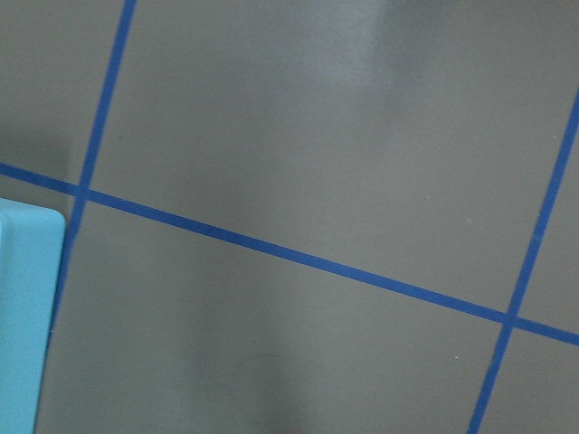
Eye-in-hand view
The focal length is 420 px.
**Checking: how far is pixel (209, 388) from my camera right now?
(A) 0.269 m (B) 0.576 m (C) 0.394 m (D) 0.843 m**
(C) 0.394 m

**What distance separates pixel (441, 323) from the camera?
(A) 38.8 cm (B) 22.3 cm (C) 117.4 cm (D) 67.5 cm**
(A) 38.8 cm

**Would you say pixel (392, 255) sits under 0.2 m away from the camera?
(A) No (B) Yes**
(A) No

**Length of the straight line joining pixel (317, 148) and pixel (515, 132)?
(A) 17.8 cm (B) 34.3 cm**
(A) 17.8 cm

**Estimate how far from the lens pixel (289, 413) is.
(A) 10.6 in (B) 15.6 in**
(B) 15.6 in

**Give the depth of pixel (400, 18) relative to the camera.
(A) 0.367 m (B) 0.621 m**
(A) 0.367 m

